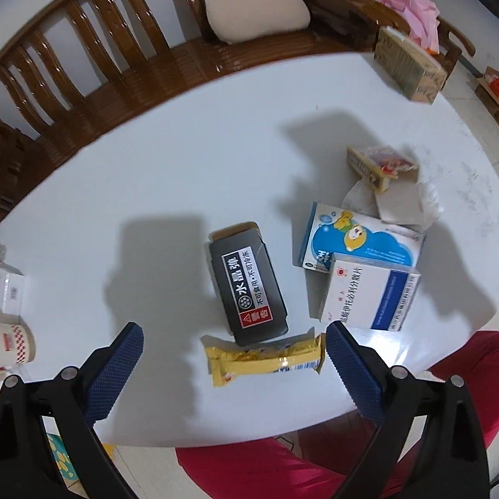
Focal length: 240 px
What length does the black box seen at (247,282) have? In centimetres, please. Leave out the unit.
Answer: 10.9
Say which is nearer to the lens: the white table seen at (158,184) or the yellow snack wrapper seen at (266,359).
Answer: yellow snack wrapper
What is the true 3D distance from the yellow snack wrapper seen at (266,359) to the black box seen at (247,282)? In centimetres, please. Leave out the unit.
Answer: 6.8
Looking at this photo, what's the depth of the blue cartoon box seen at (362,239)? In centimetres, please. Leave out the unit.
Answer: 18.0
Please tell me the depth of the black box seen at (247,282) as seen from the camera. In centimetres, please. Leave out the unit.
Answer: 20.4
